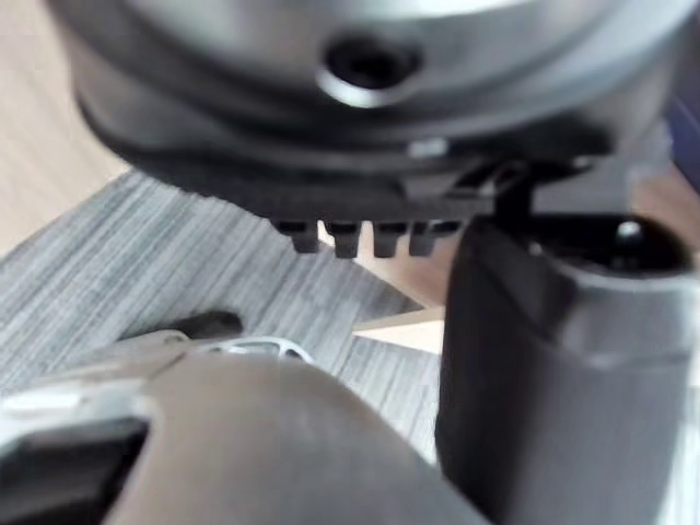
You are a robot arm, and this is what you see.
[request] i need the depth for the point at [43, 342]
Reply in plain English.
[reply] From the viewpoint of this photo, the point at [43, 342] is 48.2 centimeters away.
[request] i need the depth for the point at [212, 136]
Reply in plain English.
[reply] From the viewpoint of this photo, the point at [212, 136] is 5.4 centimeters away.
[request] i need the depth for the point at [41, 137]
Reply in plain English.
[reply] From the viewpoint of this photo, the point at [41, 137] is 35.6 centimeters away.
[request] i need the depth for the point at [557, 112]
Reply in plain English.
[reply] From the viewpoint of this photo, the point at [557, 112] is 4.9 centimeters away.
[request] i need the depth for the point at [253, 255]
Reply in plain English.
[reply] From the viewpoint of this photo, the point at [253, 255] is 61.5 centimeters away.
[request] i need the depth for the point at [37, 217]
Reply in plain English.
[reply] From the viewpoint of this photo, the point at [37, 217] is 44.5 centimeters away.
